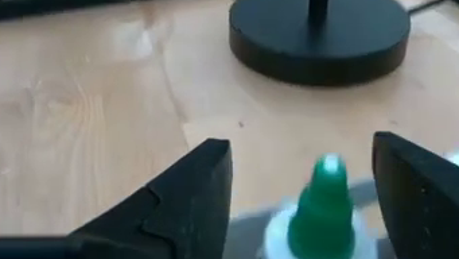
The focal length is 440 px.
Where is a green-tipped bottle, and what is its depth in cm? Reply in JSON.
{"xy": [326, 213], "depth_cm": 9.1}
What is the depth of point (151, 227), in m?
0.06
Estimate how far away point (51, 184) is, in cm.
24.5
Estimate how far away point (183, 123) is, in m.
0.29
